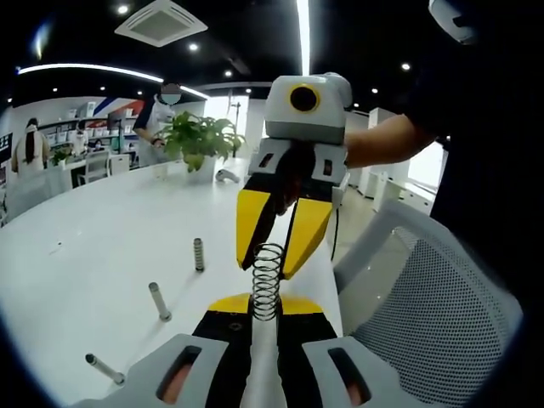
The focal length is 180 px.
> Please report the distance between the lens and the spot at pixel column 356, row 228. Measure in m. Leave out the unit.
2.57
> What's the z-distance of the spot at pixel column 167, row 194 from the camera? Measure in m. Leave out the unit.
0.59
> Camera distance of the spot at pixel column 191, row 87? Measure in m. Leave out the unit.
4.34
> Checking: how far is the spot at pixel column 344, row 242 from my camera right now? Measure in m. Leave out the unit.
2.12
> Looking at this photo, is the spot at pixel column 281, row 226 or the spot at pixel column 227, row 246 farther from where the picture was taken?
spot at pixel column 281, row 226
> What depth would a depth sensor at the camera report for the spot at pixel column 340, row 70? Measure in m. Leave out the unit.
2.83
> Tell me the distance between the spot at pixel column 356, row 228 and the spot at pixel column 281, row 226. Measure in m. Leave out the unit.
2.52
> Judging from the image, how far is the spot at pixel column 167, row 194 from the spot at pixel column 191, row 87? Measure in m. Leave out the unit.
5.79
